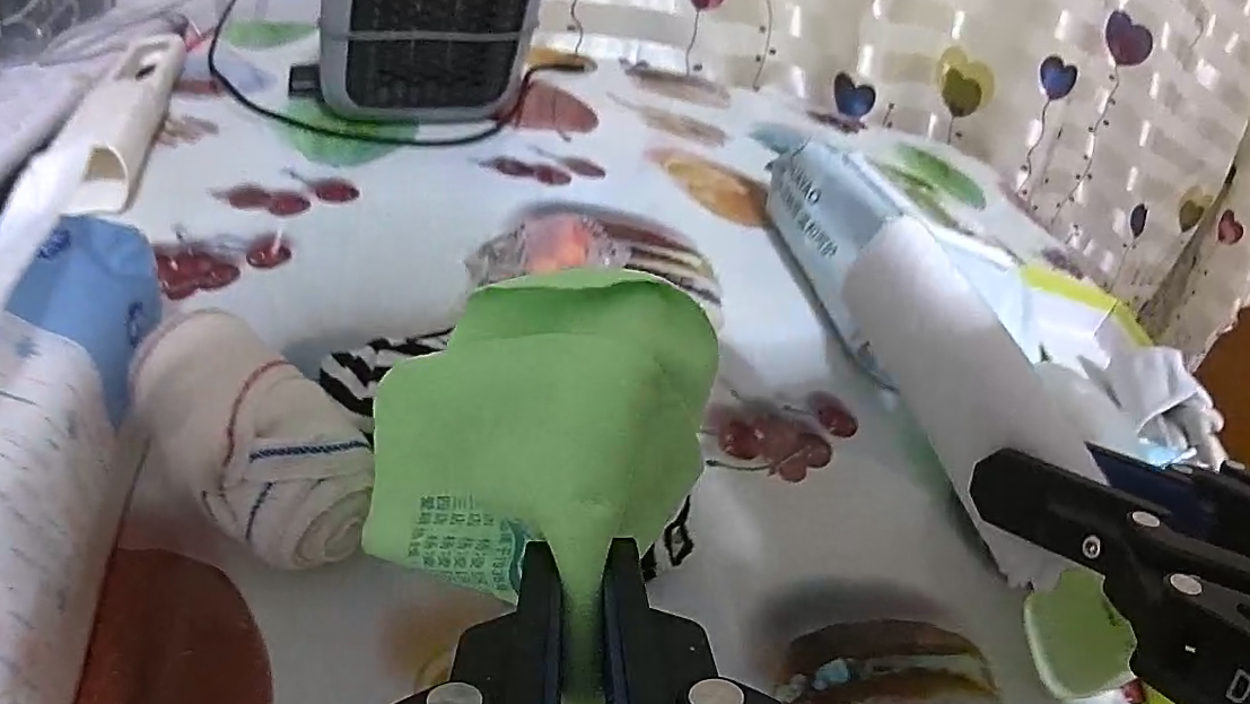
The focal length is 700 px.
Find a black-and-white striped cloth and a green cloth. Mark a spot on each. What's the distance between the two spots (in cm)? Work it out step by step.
Black-and-white striped cloth: pixel (350, 375), depth: about 20.8 cm
Green cloth: pixel (558, 411), depth: about 12.4 cm
Difference across the image: about 6.7 cm
Depth difference = 20.8 - 12.4 = 8.4 cm
Straight-line distance = sqrt(difference across the image^2 + depth difference^2) = sqrt(6.7^2 + 8.4^2) = 10.7 cm
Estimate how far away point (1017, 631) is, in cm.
21.0
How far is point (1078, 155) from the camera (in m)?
0.651
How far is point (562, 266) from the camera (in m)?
0.256
